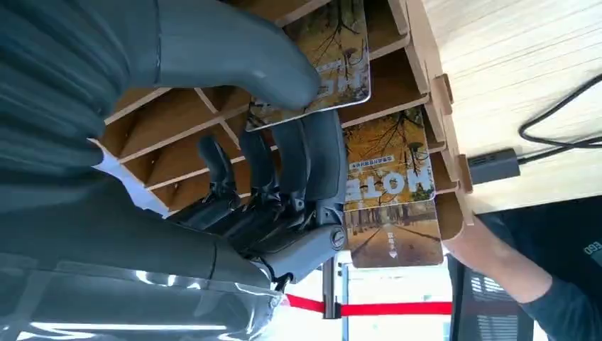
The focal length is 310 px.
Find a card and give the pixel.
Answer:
(334, 53)

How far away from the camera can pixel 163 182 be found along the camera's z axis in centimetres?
18.2

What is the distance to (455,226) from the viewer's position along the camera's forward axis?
16.9cm

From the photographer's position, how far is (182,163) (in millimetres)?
182

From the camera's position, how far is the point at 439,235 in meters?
0.166

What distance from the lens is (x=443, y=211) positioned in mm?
176

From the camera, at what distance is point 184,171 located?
17.8 centimetres
